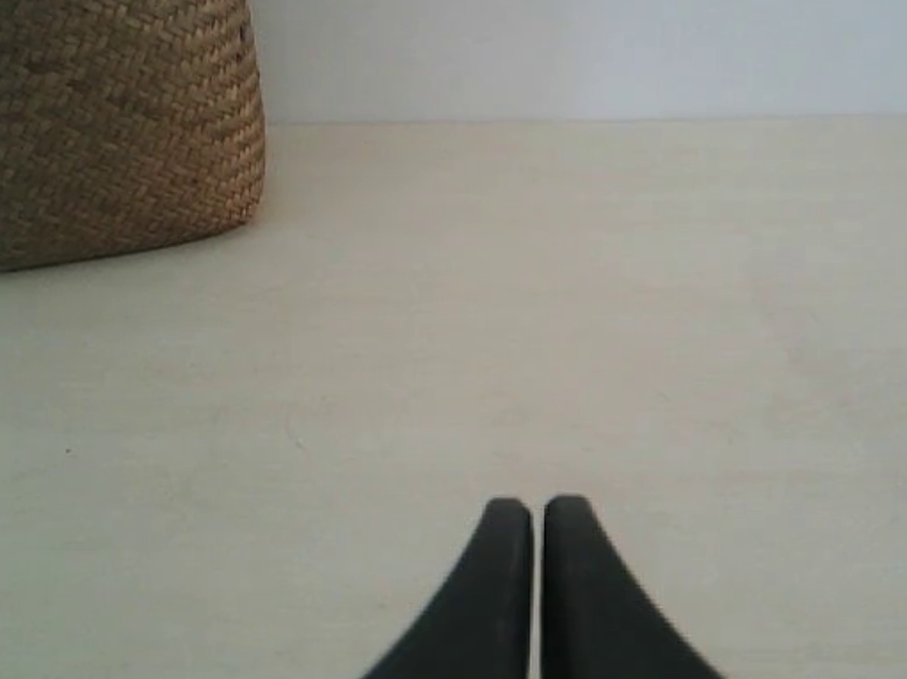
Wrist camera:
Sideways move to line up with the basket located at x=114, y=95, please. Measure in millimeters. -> Around 215 millimeters to the left.
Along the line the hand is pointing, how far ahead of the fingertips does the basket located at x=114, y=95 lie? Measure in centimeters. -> 36.2 centimeters in the pointing direction.
